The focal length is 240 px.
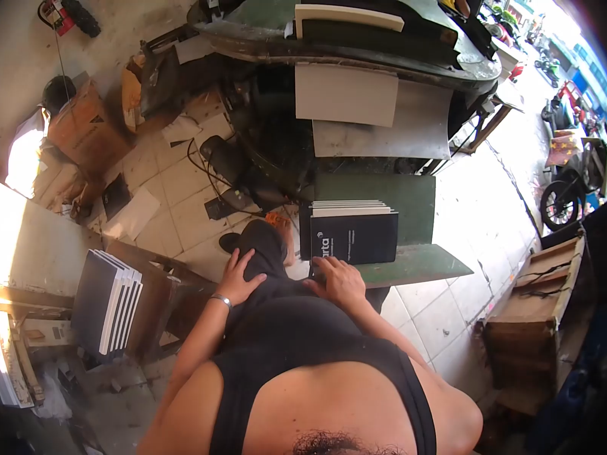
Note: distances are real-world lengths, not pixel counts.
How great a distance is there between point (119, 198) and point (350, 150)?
4.439 ft

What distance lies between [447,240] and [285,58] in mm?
1145

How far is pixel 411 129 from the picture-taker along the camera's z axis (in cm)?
59.5

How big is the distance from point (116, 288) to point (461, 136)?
184.0 cm

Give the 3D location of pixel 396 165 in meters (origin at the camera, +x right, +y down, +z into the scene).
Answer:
(0.415, -0.271, 0.960)

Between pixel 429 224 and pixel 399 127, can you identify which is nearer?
pixel 399 127

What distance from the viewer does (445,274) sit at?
0.552 meters

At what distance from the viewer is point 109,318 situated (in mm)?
384

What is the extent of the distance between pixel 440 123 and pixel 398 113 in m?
0.148

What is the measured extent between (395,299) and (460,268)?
1.768 feet

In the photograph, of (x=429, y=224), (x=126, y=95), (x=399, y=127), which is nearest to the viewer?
(x=399, y=127)

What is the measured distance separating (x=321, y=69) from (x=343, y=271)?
1.506ft

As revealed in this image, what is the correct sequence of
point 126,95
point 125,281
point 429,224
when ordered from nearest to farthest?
point 125,281
point 429,224
point 126,95

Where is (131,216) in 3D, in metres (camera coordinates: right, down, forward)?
(-1.005, -0.064, 1.110)

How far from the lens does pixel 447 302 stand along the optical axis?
99.7cm

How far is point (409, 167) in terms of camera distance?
0.957 m

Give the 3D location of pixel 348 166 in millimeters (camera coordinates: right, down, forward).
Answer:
(184, -244, 923)

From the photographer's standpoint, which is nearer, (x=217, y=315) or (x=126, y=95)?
(x=217, y=315)

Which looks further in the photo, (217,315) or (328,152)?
(328,152)

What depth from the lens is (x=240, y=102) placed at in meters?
0.736

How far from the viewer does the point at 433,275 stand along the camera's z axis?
0.556 metres

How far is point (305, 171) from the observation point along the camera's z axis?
0.937 m

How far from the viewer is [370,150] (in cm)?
60.8
